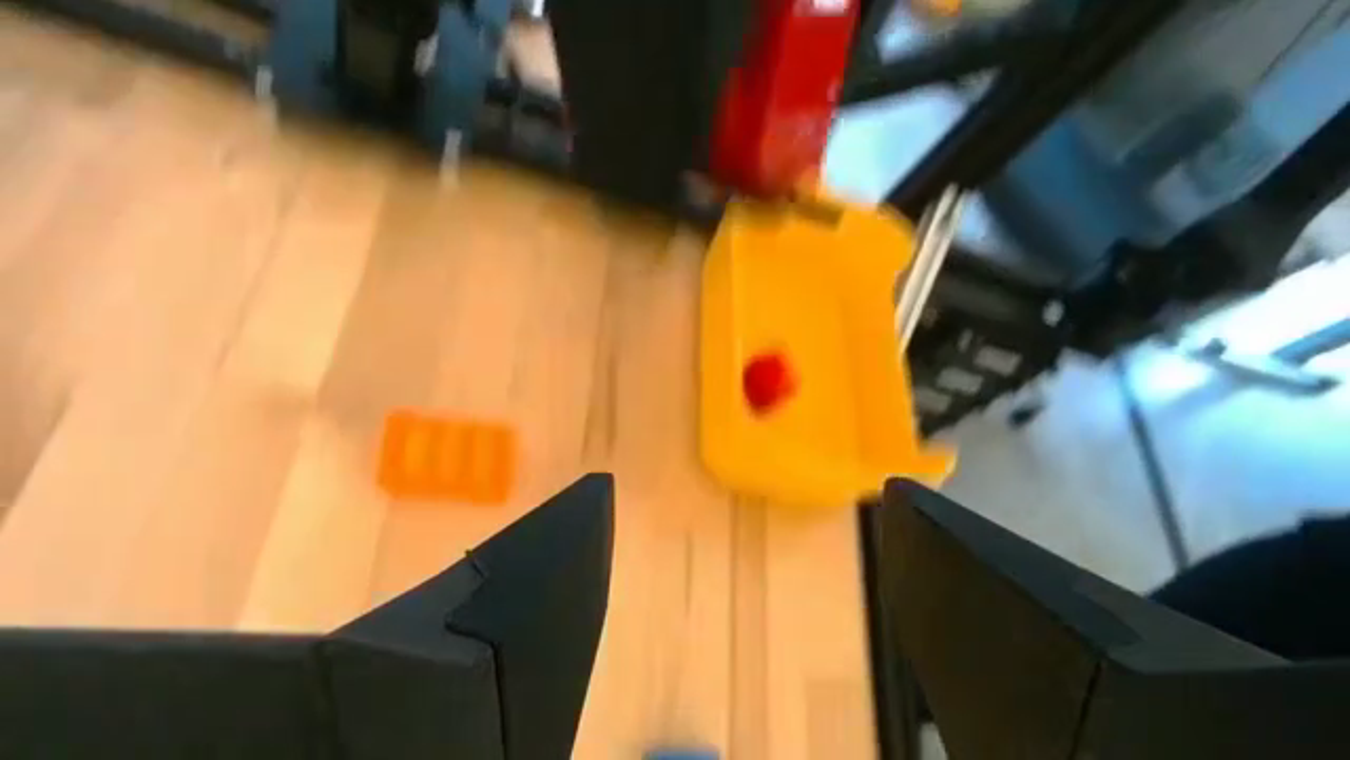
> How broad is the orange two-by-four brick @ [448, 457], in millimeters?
39 millimeters
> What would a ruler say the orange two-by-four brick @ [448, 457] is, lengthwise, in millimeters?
63 millimeters
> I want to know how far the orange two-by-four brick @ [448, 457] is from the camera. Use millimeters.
340 millimeters
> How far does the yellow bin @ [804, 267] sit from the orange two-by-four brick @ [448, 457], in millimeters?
312 millimeters
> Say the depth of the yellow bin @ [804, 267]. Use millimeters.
530 millimeters
